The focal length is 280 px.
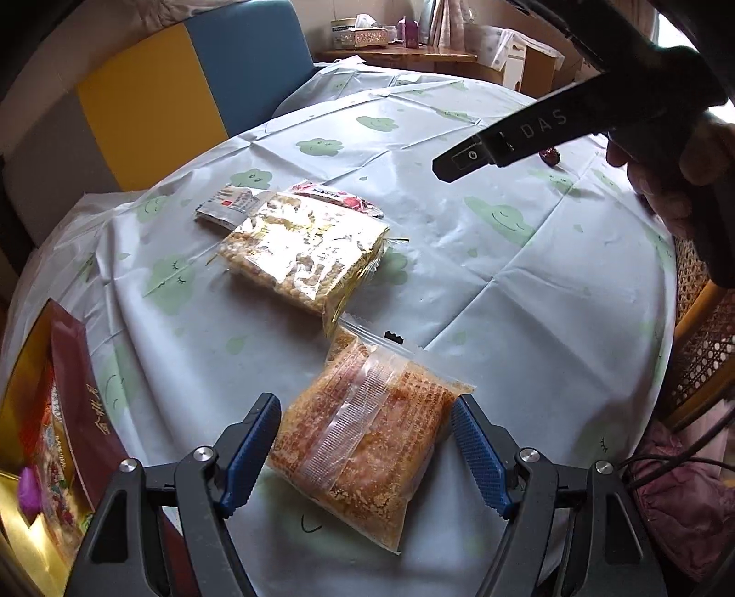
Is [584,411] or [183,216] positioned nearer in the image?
[584,411]

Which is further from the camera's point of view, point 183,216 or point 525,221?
point 183,216

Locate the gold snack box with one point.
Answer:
[27,441]

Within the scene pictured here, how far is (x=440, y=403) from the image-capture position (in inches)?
4.32

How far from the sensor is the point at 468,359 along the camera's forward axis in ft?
0.46

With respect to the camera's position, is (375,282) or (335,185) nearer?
(375,282)

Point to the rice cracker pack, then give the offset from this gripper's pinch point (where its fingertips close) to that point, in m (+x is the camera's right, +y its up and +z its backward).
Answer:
(303, 253), offset (-0.035, 0.073, -0.027)

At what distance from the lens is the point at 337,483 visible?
0.09m

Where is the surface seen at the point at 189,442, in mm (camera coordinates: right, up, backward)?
(-92, -64, -118)

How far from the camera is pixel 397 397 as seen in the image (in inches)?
4.28

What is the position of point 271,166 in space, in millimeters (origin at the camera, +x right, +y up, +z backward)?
(-100, 165, -259)

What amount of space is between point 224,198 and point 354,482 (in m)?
0.24

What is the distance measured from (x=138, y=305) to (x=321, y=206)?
15.7 cm

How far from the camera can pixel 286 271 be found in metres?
0.15

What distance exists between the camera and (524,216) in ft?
0.65

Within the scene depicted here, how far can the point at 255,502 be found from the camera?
0.341 ft

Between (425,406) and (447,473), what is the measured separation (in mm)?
38

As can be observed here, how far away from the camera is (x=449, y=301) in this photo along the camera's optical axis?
0.16m

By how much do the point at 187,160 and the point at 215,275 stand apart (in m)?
0.77
